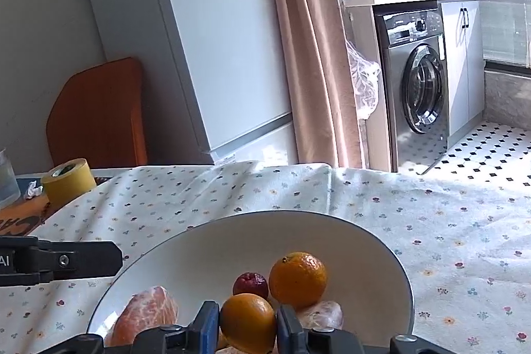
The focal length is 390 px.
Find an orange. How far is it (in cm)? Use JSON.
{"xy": [297, 280], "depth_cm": 24.5}
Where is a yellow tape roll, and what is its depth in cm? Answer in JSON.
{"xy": [72, 180], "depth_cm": 51.2}
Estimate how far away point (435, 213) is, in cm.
32.8
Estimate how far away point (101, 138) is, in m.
1.103
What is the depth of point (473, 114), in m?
2.109
